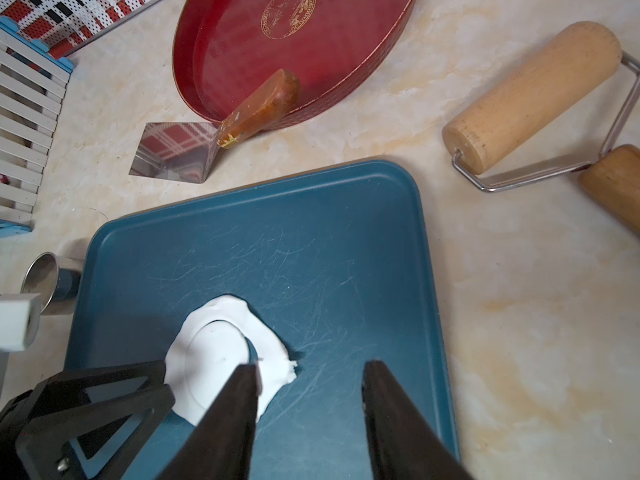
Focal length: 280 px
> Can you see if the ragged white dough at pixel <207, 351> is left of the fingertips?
Yep.
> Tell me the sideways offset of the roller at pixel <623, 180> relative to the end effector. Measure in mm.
166 to the right
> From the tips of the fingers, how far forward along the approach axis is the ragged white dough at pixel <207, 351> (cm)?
10.5
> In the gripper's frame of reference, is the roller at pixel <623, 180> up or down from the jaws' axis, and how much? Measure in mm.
41 up
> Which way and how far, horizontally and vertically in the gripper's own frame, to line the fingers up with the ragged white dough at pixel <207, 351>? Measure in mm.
85 to the left / 109 down
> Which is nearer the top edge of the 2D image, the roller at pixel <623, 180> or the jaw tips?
The roller at pixel <623, 180>.
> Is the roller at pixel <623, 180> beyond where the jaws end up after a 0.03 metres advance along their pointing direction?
Yep.
